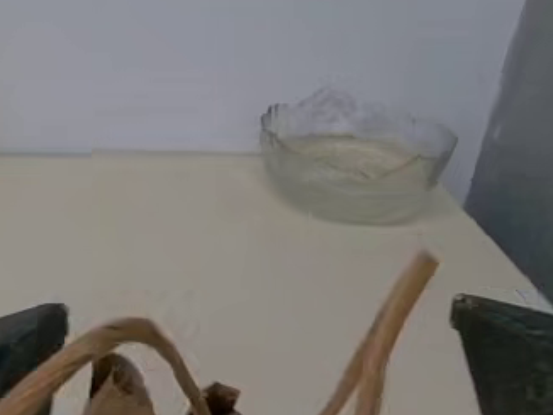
camera range to the spot at (x=336, y=61): 67.7 centimeters
depth to the spot at (x=528, y=12): 71.2 centimeters
range to the spot at (x=216, y=207): 58.3 centimeters
d(the spot at (x=216, y=207), the spot at (x=33, y=326)): 50.2 centimeters
